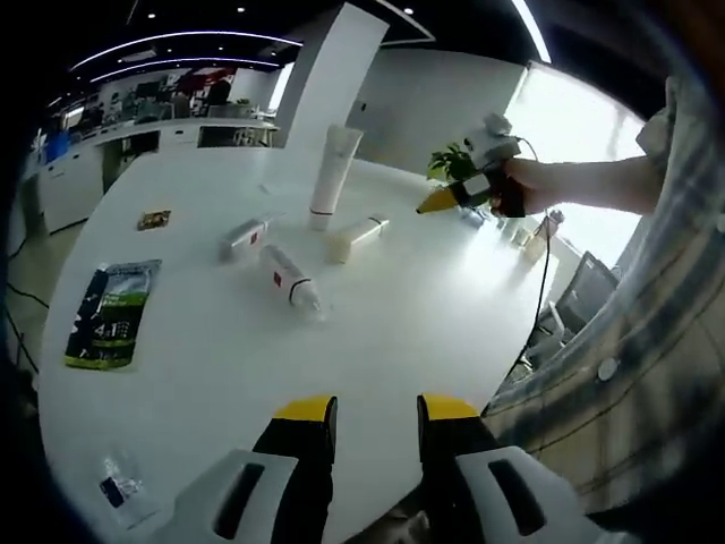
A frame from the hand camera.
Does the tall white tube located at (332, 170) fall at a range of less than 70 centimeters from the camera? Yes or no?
Yes
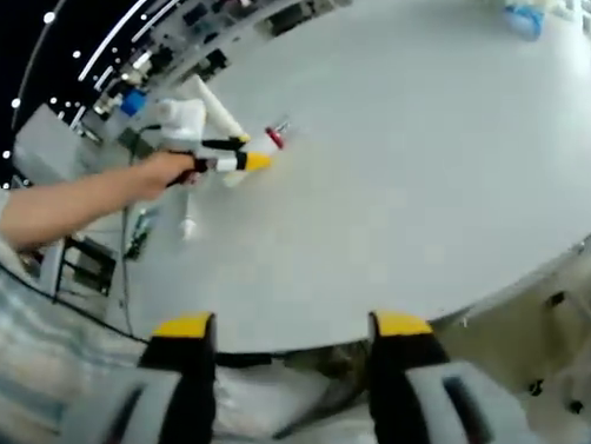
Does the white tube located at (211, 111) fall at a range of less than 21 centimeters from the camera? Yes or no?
No
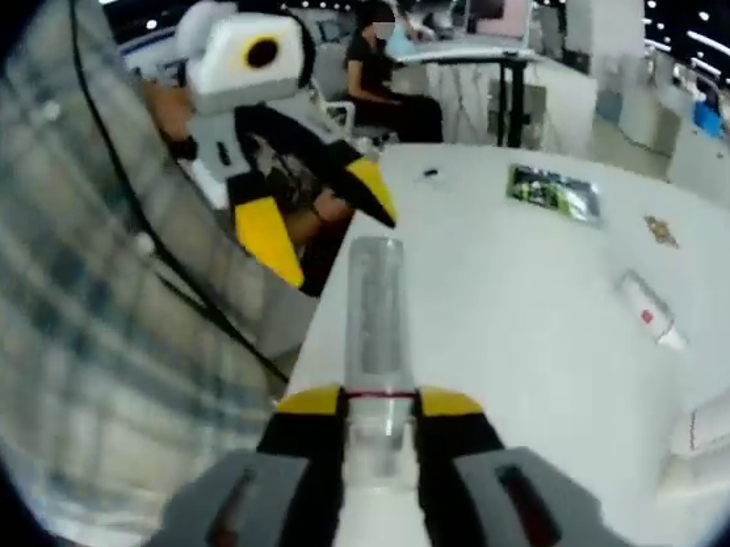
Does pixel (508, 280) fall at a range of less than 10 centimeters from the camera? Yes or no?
No
